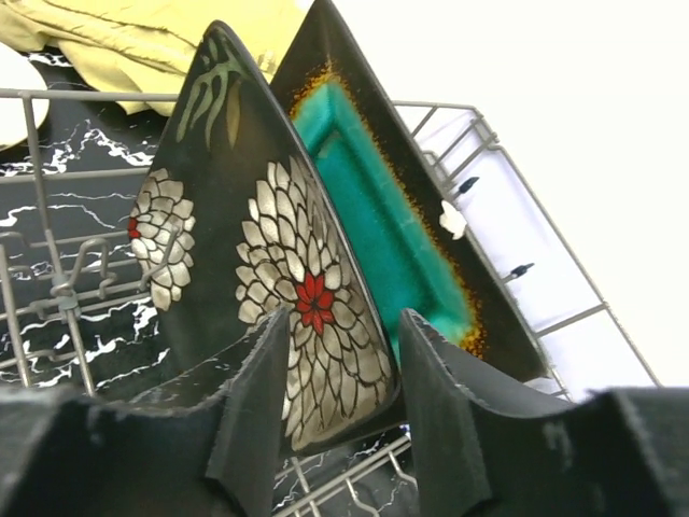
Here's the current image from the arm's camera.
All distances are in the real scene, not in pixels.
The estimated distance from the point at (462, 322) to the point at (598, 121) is 25.8 cm.
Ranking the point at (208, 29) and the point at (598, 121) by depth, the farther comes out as the point at (598, 121).
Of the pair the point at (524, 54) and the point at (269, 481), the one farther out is the point at (524, 54).
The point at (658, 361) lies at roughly 35.3 cm from the camera.
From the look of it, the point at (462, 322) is 18.6 cm from the camera.
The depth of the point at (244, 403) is 8.6 cm.
